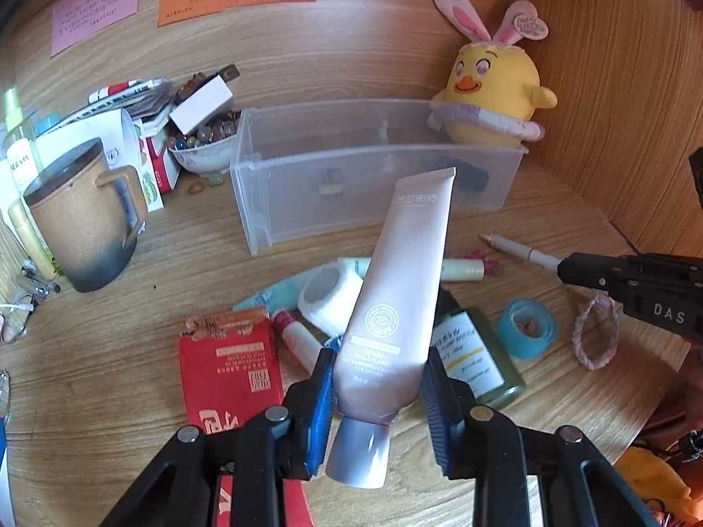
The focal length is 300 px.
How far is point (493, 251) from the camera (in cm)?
25.2
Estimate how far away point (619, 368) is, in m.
0.171
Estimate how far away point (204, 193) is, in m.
0.289
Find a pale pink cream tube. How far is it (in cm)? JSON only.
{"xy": [381, 358], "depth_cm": 10.6}
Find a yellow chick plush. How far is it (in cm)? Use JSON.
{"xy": [493, 93], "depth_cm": 31.5}
